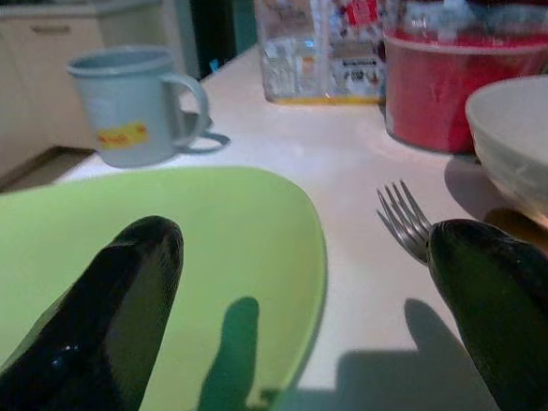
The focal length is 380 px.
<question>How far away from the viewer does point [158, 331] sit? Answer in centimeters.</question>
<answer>8.6</answer>
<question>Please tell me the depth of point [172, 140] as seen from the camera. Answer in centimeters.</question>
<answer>30.9</answer>
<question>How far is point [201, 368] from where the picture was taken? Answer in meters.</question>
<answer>0.145</answer>
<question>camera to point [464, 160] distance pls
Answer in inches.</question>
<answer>11.1</answer>
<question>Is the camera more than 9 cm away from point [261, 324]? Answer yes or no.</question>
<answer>yes</answer>
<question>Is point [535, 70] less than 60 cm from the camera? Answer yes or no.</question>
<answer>yes</answer>
